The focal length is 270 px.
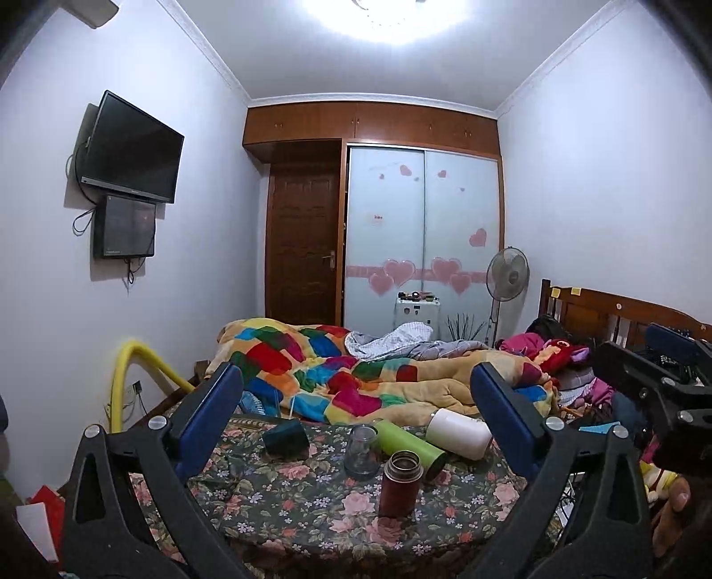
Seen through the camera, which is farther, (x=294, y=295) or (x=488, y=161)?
(x=294, y=295)

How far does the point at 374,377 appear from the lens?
40.30 inches

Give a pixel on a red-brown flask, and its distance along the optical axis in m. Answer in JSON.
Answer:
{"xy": [399, 483], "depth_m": 0.311}

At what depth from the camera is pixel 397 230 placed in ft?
7.92

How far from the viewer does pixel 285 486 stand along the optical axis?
393 mm

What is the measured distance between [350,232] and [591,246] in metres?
1.94

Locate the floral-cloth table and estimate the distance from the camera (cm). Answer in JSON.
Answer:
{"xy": [311, 503], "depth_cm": 35.8}

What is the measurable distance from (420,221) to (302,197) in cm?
141.2

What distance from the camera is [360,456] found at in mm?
439

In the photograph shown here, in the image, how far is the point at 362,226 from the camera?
2422 millimetres

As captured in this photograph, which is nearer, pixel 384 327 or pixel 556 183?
pixel 556 183

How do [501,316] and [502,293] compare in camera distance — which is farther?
[501,316]

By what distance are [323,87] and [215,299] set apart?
2.18m

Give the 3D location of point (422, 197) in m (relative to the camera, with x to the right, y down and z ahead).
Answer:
(0.595, -0.819, 2.368)

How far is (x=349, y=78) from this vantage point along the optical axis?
6.255ft

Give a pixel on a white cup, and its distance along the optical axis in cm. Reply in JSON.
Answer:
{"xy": [458, 433], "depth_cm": 46.1}

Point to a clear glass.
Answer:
(362,450)

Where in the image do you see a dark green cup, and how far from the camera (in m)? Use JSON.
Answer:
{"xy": [287, 438], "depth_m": 0.474}

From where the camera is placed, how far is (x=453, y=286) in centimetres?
243.3

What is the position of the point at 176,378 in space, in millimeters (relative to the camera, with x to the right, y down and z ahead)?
(-1097, 554, 1330)

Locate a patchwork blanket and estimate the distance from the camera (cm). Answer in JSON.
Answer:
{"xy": [337, 374], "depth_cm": 99.8}

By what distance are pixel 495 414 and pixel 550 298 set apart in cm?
192.6

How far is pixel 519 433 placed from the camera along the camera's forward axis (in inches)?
2.96
